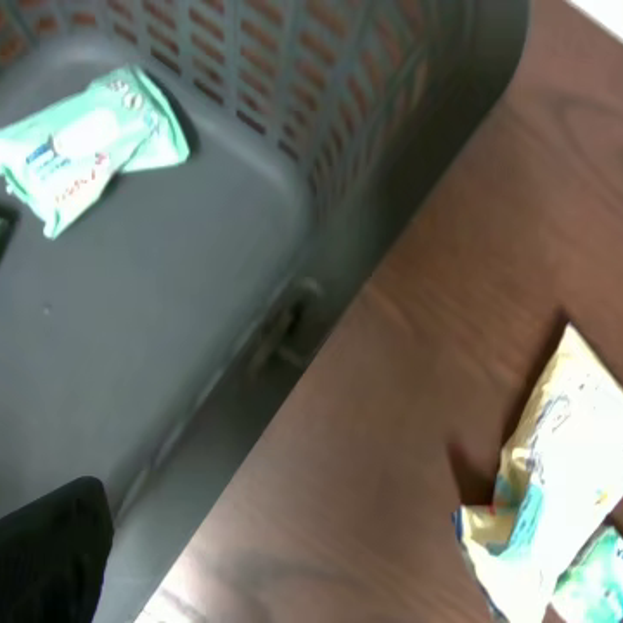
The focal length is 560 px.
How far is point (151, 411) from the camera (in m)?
0.367
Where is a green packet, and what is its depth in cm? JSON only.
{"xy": [104, 132], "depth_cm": 35.9}
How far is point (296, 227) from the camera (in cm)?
40.2
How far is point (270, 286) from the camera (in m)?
0.395
